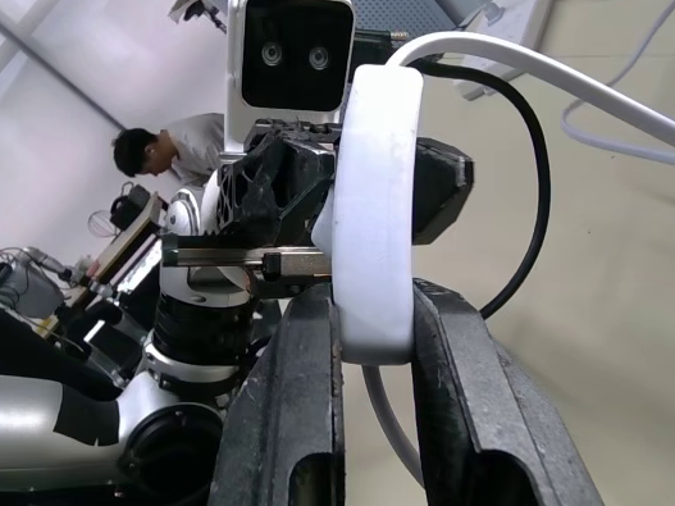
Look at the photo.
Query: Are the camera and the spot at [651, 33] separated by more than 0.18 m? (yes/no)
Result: yes
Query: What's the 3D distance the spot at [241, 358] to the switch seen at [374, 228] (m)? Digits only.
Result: 0.263
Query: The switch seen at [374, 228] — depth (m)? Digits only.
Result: 0.087
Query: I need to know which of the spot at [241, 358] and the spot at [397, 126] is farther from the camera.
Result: spot at [241, 358]
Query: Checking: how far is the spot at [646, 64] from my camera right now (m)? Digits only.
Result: 0.366
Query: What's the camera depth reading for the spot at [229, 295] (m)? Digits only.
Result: 0.304
